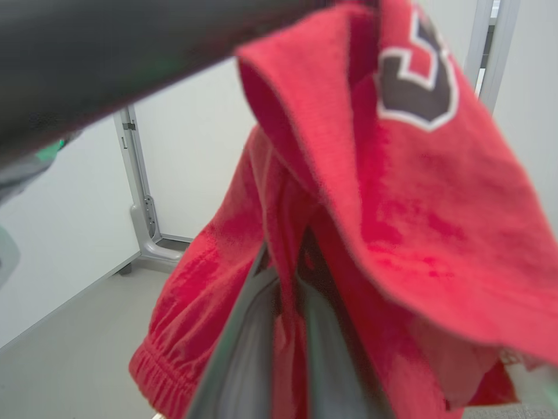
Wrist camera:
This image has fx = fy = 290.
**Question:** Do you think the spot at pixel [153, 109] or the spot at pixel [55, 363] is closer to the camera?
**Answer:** the spot at pixel [55, 363]

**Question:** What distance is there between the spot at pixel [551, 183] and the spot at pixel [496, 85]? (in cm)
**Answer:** 27.8 cm

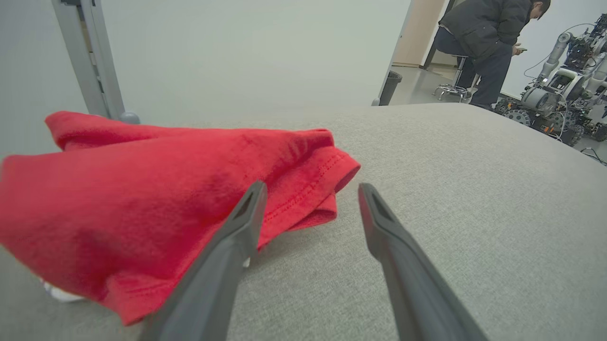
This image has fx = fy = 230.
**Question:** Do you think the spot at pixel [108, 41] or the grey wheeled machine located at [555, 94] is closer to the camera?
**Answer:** the spot at pixel [108, 41]

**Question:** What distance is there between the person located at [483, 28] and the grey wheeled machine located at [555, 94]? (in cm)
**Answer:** 75.5 cm

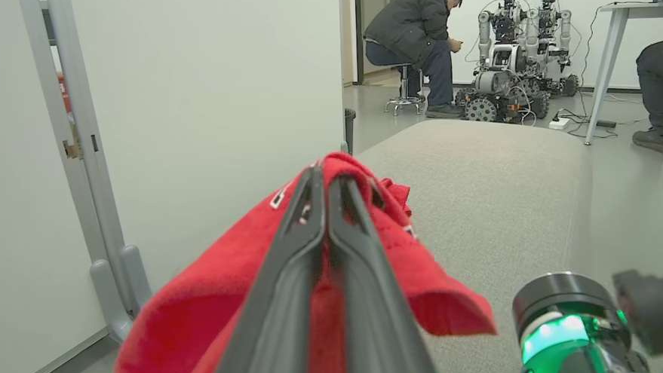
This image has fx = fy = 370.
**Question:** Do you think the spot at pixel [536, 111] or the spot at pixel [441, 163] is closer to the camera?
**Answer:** the spot at pixel [441, 163]

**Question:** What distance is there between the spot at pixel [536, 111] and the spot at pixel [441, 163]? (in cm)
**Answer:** 245.1 cm

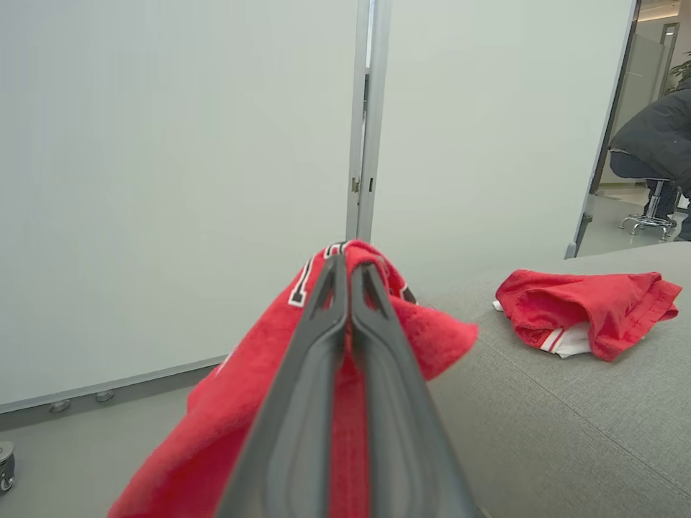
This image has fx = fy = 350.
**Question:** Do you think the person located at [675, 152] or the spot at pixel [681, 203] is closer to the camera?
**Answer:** the person located at [675, 152]

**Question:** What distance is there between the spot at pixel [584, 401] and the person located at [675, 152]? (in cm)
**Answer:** 257.7 cm

